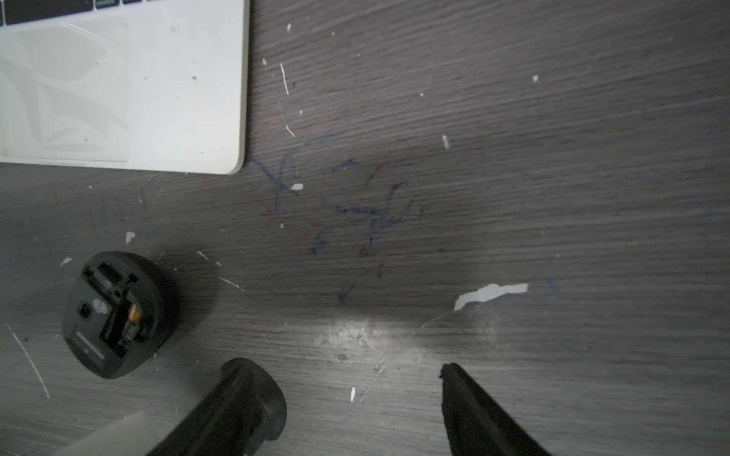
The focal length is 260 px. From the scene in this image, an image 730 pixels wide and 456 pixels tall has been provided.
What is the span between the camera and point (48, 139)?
186 mm

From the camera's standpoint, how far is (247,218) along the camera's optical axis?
0.512 ft

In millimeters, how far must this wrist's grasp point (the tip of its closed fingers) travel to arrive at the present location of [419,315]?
53

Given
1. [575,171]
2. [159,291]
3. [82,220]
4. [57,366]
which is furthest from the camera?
[57,366]

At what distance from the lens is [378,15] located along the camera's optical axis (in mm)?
127

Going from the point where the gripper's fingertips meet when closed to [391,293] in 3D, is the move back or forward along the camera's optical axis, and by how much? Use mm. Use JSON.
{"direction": "forward", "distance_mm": 42}

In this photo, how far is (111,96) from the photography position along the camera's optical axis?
167mm

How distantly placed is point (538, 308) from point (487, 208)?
50mm

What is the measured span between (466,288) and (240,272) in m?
0.13

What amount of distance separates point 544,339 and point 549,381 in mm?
20

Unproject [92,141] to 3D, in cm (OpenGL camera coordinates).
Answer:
(-17.8, 5.7, -17.5)

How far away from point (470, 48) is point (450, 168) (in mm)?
51

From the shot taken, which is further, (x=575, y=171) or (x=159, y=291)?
(x=159, y=291)

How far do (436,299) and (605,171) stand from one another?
0.293ft

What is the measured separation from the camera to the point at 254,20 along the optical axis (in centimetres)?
14.3

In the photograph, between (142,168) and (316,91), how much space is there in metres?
0.12

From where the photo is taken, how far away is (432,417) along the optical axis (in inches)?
5.42

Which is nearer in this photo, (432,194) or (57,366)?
(432,194)

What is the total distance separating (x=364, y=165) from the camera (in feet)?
0.44

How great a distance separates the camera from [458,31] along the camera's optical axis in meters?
0.12

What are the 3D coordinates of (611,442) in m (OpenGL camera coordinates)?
(0.120, -0.091, -0.117)

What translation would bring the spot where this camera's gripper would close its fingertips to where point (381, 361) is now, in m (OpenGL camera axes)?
(0.016, -0.018, -0.047)

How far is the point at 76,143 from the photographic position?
17.9cm

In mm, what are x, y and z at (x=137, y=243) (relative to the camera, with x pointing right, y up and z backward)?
(-152, -9, -181)

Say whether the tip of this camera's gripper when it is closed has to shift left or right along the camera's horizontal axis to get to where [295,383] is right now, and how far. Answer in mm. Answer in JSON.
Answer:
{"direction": "left", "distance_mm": 35}

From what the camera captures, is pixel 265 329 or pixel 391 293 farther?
pixel 265 329

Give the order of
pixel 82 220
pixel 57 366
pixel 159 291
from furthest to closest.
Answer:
pixel 57 366 → pixel 82 220 → pixel 159 291
